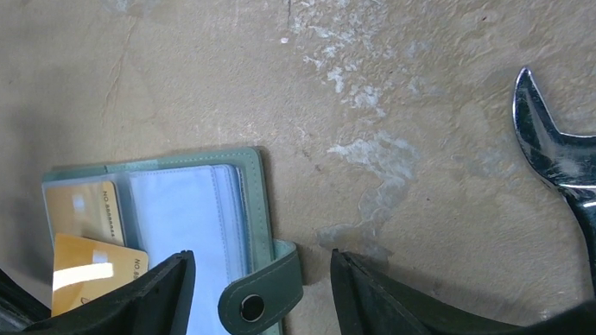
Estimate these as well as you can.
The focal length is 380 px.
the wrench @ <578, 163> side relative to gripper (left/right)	Right
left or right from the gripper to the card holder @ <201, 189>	Left
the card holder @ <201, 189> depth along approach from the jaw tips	4 cm
